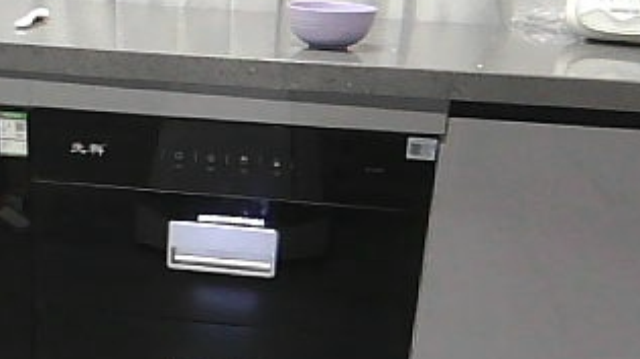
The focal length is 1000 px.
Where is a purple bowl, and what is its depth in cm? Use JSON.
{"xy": [326, 23], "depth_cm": 141.6}
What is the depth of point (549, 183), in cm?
137.0
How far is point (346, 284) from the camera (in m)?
1.475
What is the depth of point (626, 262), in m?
1.398
